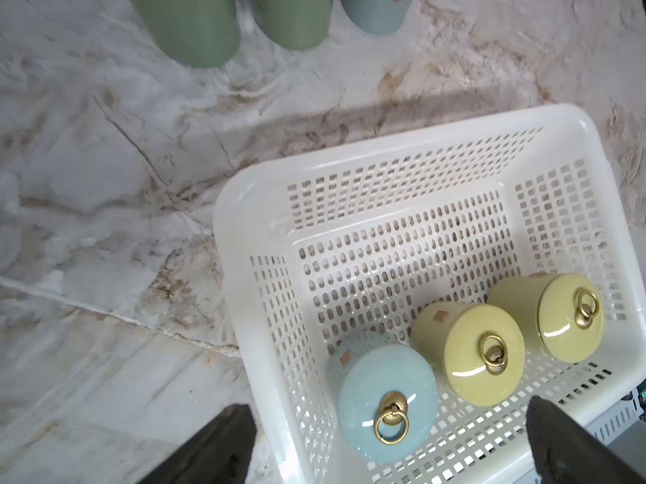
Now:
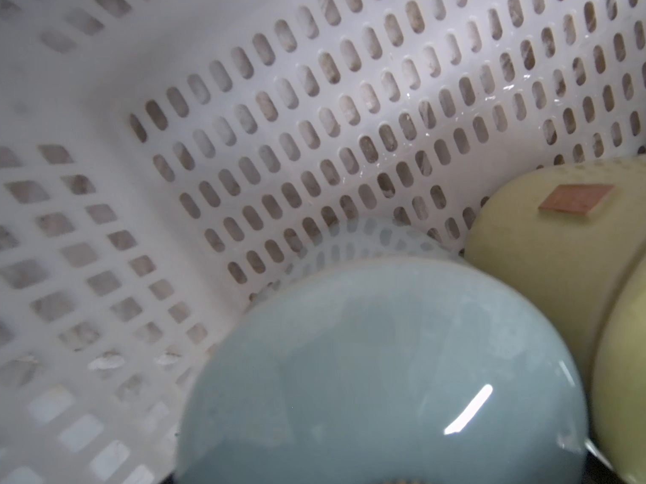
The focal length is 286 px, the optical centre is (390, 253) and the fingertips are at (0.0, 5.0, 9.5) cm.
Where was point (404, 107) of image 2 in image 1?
[400, 264]
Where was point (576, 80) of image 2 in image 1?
[460, 267]
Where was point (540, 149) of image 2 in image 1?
[448, 288]
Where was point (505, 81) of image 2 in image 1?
[436, 262]
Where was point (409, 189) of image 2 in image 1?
[398, 294]
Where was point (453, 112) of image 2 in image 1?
[417, 269]
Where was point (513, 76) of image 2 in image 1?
[439, 261]
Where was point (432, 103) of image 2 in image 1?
[410, 264]
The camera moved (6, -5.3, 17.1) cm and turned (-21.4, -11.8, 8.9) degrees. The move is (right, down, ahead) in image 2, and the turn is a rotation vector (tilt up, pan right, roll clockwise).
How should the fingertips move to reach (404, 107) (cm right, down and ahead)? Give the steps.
In image 1: (400, 264)
Lens distortion: small
Corrected for the turn = (400, 264) rotated by (21.4, 11.8, -8.9) degrees = (456, 145)
Shift in x = 456 - 404 = 52 px
Pixels from centre = 456 - 390 = 66 px
Depth = (focal length * move right - pixels from centre * move ahead) / shift = (286 * 6 - 66 * 17.1) / 52 = (1716 - 1128.6) / 52 = 587.4 / 52 = 11.3 cm
Right of the camera ≈ 0.5 cm
Down from the camera ≈ -5.4 cm
From the fingertips = (right, down, depth) - fingertips = (0.5, -5.4, 11.3) - (0.0, 5.0, 9.5) = (0.5, -10.4, 1.8) cm
If I closed now, would that point be between the fingertips? no
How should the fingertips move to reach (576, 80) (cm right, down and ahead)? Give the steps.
In image 1: (460, 267)
Lens distortion: small, but non-square pixels can throw off triangulation
Depth ≈ 12.4 cm
Right of the camera ≈ 8.1 cm
Down from the camera ≈ -7.0 cm
From the fingertips = (right, down, depth) - fingertips = (8.1, -7.0, 12.4) - (0.0, 5.0, 9.5) = (8.1, -12.0, 2.9) cm
If I closed now, would that point be between the fingertips? no
